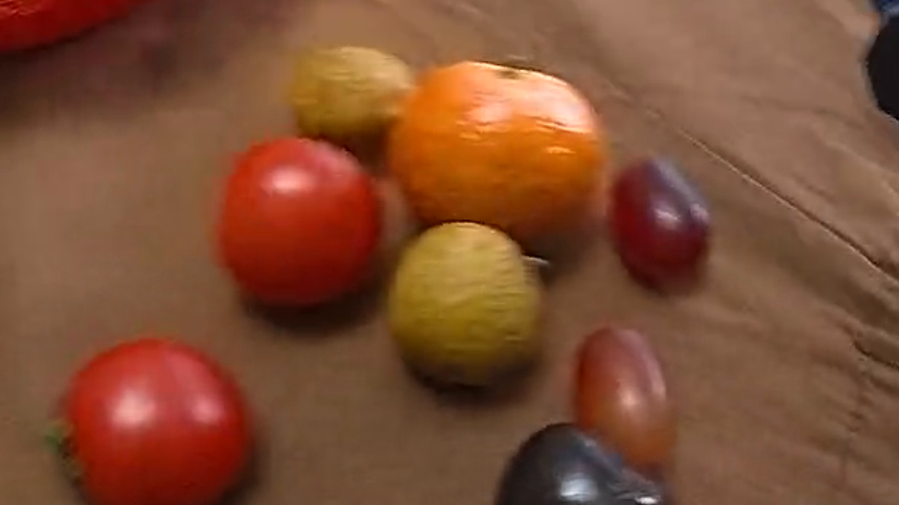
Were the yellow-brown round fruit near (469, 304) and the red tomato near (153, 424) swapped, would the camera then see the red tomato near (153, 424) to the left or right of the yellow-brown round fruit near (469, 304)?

Right

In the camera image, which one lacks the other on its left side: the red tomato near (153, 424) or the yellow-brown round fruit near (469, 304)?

The red tomato

